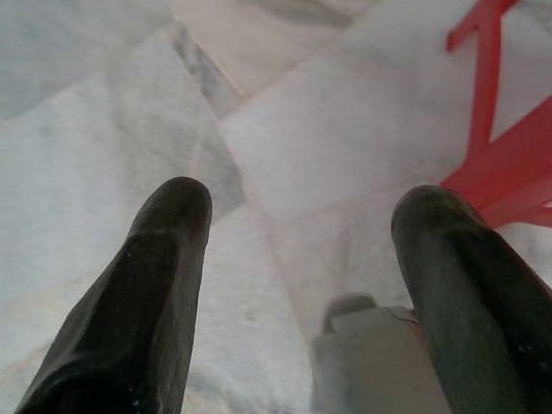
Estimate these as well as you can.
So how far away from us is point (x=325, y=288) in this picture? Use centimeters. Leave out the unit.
56.4

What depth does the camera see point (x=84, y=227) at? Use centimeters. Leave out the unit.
60.4

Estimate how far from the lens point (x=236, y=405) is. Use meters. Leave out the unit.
0.534

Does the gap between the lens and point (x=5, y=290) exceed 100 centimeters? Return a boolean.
false

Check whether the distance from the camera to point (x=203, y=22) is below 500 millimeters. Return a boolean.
false

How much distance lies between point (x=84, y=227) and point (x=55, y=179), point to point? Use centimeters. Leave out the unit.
9.1

